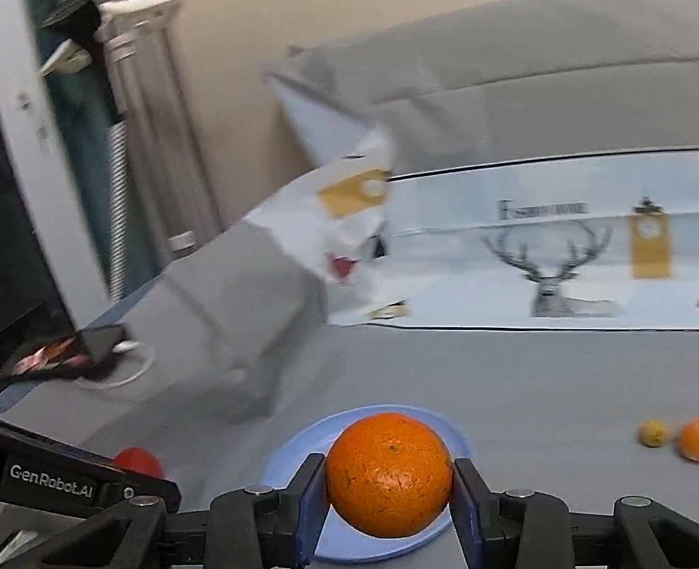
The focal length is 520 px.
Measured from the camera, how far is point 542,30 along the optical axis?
647 millimetres

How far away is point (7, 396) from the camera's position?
0.442 metres

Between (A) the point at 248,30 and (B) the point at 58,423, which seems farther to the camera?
(A) the point at 248,30

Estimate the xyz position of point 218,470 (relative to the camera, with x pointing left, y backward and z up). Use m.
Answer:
(0.138, -0.509, -0.188)

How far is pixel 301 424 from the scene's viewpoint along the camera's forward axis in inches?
22.51

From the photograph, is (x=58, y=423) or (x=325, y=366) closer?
(x=58, y=423)

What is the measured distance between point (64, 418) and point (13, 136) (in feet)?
3.074

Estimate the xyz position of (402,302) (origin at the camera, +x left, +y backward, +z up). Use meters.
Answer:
(-0.077, -0.775, -0.026)

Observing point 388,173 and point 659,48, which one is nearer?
point 659,48

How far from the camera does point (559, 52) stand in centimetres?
64.2

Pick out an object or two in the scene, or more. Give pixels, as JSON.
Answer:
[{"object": "plate", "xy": [452, 430]}]

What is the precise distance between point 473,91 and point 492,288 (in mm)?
289

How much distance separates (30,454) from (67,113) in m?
1.024

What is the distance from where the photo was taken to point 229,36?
1054 millimetres

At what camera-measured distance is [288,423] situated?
1.903 ft

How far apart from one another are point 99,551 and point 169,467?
43.0 cm

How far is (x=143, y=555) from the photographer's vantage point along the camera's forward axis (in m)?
0.070

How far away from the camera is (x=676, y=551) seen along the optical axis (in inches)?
2.65
